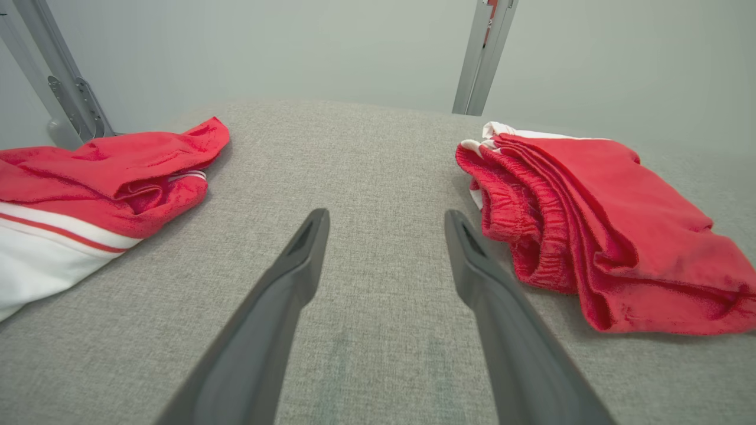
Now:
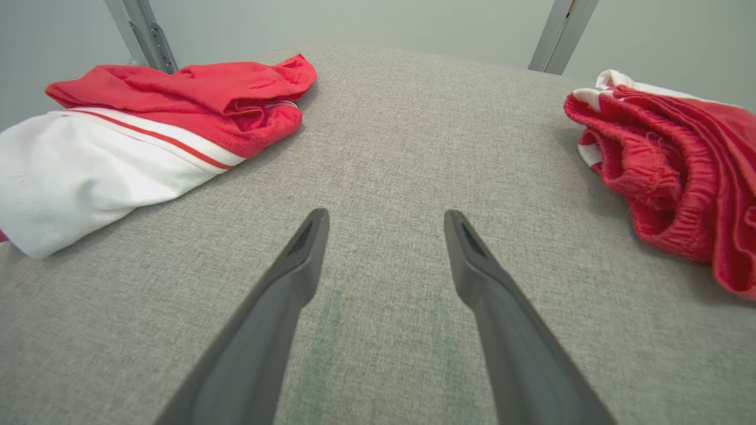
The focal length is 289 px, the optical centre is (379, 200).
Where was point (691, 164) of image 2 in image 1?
[545, 214]
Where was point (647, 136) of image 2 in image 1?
[511, 187]
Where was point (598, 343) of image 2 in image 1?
[477, 391]
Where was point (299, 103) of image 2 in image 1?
[209, 169]
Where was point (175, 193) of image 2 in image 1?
[67, 284]
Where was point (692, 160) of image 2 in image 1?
[545, 210]
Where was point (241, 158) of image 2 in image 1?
[136, 239]
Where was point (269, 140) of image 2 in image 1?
[167, 217]
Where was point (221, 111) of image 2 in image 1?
[111, 196]
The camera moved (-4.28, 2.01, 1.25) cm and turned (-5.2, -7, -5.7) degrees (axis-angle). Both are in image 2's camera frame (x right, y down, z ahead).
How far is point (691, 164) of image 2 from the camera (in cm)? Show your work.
Match in image 1: (545, 214)
Lens distortion: too large to triangulate
Estimated depth ≈ 13.5 cm
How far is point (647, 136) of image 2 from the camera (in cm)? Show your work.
Match in image 1: (511, 187)
Lens distortion: too large to triangulate
Estimated depth ≈ 15.9 cm
